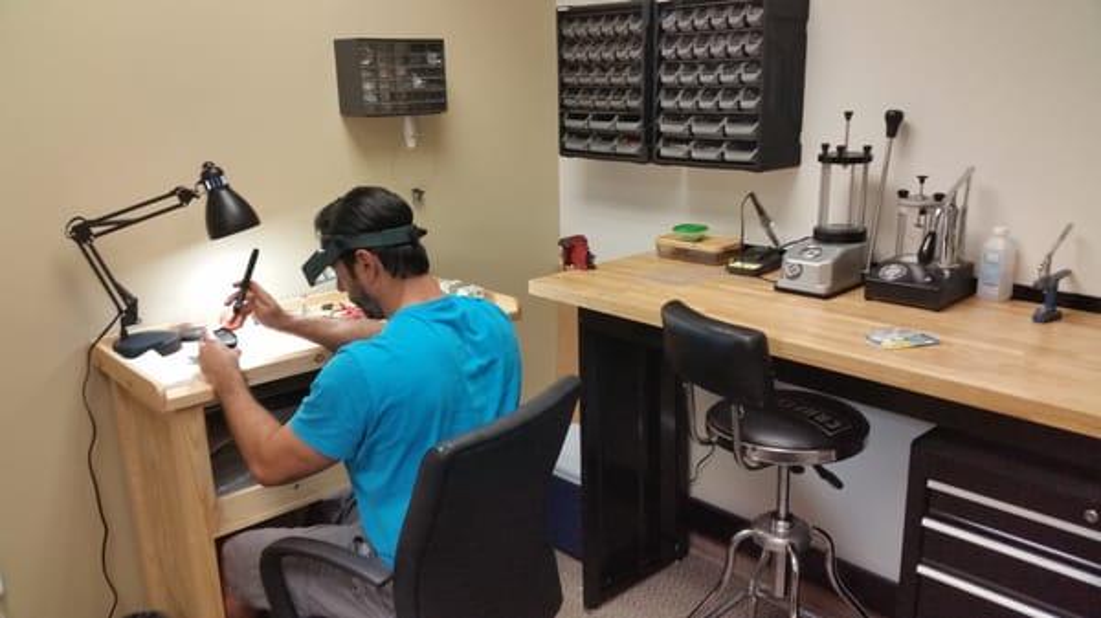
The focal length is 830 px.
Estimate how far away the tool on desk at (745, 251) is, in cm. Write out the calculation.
Opposite edges: (753, 191), (734, 274)
True size ~ 24.1 cm
Size in the image = sqrt((753 - 734)**2 + (274 - 191)**2) = 85 px
Distance = focal length * true size / size in the image = 830 * 24.1 / 85 = 235.3 cm
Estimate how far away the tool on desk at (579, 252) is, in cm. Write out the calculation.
Opposite edges: (561, 256), (595, 256)
True size ~ 10.3 cm
Size in the image = 595 - 561 = 34 px
Distance = focal length * true size / size in the image = 830 * 10.3 / 34 = 251.4 cm
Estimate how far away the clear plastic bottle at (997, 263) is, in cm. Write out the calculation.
Opposite edges: (1002, 225), (992, 301)
True size ~ 18.0 cm
Size in the image = sqrt((1002 - 992)**2 + (301 - 225)**2) = 77 px
Distance = focal length * true size / size in the image = 830 * 18.0 / 77 = 194.0 cm
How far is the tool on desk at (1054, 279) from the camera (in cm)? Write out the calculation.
Opposite edges: (1068, 222), (1046, 323)
True size ~ 22.6 cm
Size in the image = sqrt((1068 - 1046)**2 + (323 - 222)**2) = 103 px
Distance = focal length * true size / size in the image = 830 * 22.6 / 103 = 182.1 cm
